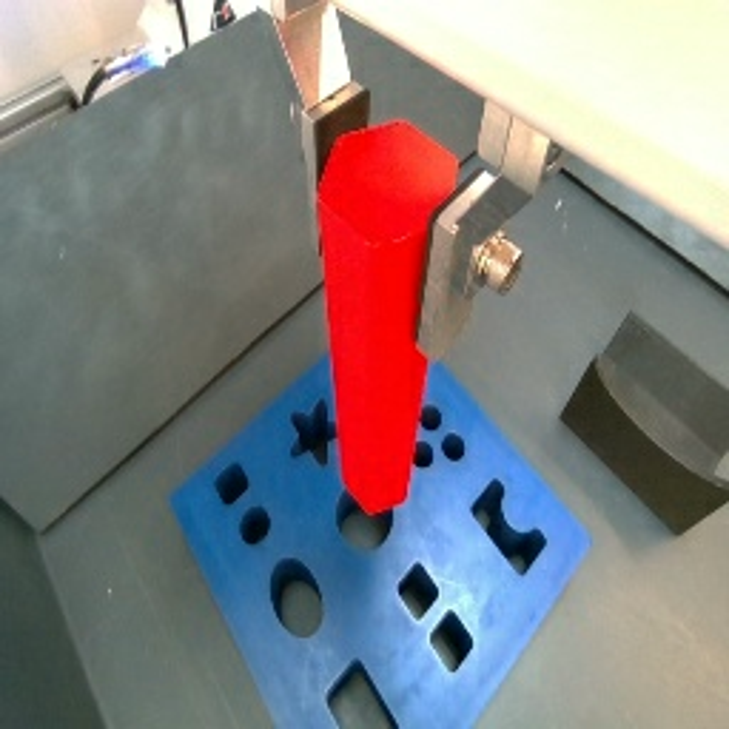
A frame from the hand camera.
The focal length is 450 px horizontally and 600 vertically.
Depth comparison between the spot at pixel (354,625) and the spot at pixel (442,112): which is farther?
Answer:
The spot at pixel (442,112) is the farther one.
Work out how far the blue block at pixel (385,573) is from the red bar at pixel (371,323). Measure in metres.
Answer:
My estimate is 0.218 meters.
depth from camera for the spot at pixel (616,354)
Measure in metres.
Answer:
Approximately 0.442 meters.
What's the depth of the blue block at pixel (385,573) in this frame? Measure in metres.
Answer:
The camera is 0.319 meters from the blue block at pixel (385,573).
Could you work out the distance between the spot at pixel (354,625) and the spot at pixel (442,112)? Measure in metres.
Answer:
It comes to 0.454 meters.
